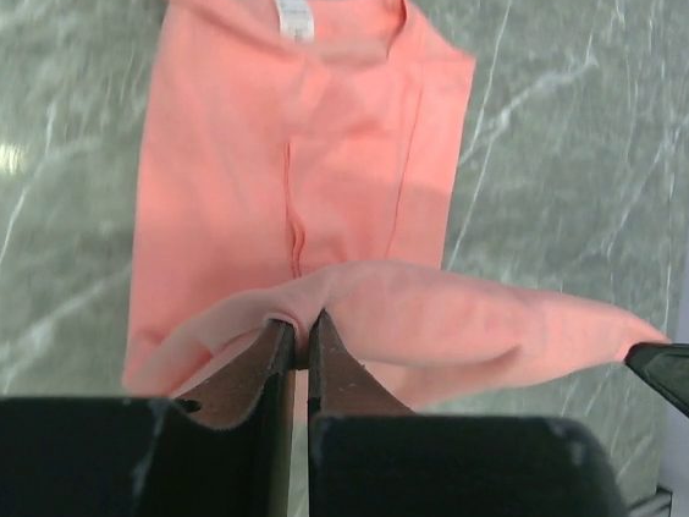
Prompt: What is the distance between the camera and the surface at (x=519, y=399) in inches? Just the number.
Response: 18.4

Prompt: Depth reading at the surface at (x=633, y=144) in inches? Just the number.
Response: 21.0

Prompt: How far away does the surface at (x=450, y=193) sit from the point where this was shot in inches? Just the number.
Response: 15.0

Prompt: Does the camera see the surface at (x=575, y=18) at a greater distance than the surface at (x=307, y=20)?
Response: yes

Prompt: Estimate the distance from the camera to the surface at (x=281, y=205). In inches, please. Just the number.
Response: 11.8

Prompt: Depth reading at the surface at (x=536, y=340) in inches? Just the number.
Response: 7.7

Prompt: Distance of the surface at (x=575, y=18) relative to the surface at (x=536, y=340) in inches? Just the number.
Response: 15.6

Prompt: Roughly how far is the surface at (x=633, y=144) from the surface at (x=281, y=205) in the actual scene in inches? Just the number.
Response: 17.2

